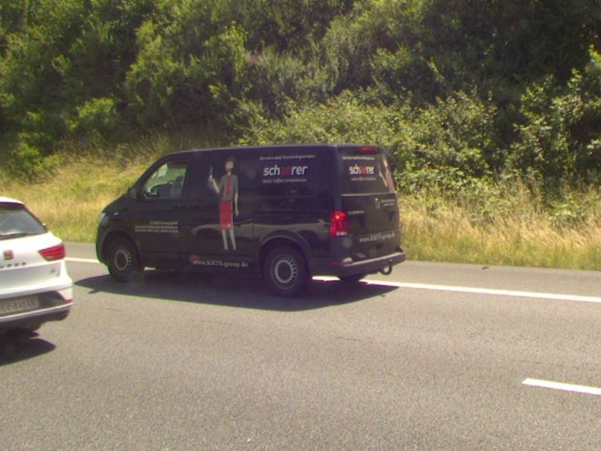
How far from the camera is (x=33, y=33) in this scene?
35957 millimetres

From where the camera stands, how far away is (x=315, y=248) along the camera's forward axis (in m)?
8.91

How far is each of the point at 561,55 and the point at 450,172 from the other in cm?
670

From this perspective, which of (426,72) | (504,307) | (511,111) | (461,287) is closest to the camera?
(504,307)

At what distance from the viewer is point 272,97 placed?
25.7 meters

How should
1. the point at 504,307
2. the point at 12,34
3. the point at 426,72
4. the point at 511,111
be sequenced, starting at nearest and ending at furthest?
the point at 504,307 < the point at 511,111 < the point at 426,72 < the point at 12,34

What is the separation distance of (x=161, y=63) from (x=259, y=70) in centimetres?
548

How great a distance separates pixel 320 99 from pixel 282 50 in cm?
404

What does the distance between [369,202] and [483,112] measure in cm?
1089

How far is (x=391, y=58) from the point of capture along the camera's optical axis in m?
25.2

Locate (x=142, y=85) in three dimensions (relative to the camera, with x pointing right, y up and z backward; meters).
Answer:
(-6.53, 5.63, -29.74)

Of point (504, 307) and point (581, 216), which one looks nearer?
point (504, 307)

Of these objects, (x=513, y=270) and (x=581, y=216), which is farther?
(x=581, y=216)

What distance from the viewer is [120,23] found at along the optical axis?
3275 cm

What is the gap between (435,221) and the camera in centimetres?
1615

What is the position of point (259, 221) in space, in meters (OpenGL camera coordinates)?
(-0.53, 0.06, -9.37)

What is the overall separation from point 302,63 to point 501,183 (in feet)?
36.0

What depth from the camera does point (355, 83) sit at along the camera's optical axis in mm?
25832

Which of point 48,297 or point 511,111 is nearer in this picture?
point 48,297

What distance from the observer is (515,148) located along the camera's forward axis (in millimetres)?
17731

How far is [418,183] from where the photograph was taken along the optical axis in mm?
18436

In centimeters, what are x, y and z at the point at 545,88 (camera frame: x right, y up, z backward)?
(647, 346, -1855)

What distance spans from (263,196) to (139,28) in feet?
90.4
